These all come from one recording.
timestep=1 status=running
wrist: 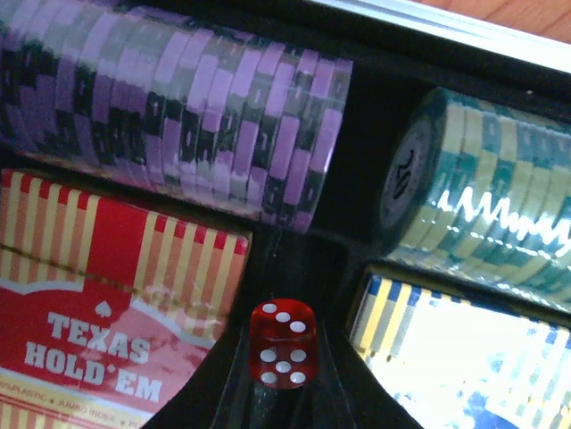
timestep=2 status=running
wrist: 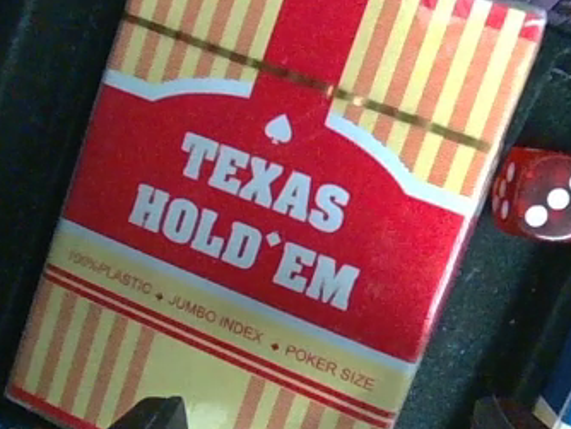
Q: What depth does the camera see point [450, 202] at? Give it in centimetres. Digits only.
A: 10.5
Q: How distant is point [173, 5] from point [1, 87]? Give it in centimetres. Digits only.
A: 3.0
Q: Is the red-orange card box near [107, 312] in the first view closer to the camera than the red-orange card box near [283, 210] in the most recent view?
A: Yes.
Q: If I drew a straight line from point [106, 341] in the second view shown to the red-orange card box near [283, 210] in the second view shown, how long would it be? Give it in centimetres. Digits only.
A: 3.9
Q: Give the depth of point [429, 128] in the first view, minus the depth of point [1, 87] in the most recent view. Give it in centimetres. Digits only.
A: -3.6
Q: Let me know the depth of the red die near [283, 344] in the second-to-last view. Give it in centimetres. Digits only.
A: 7.8
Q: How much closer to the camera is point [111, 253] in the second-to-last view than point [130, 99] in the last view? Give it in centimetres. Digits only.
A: 2.7
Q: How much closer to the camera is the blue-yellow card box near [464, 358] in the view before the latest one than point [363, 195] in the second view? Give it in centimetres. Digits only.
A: 2.1
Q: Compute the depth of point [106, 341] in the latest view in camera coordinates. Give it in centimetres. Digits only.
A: 12.0
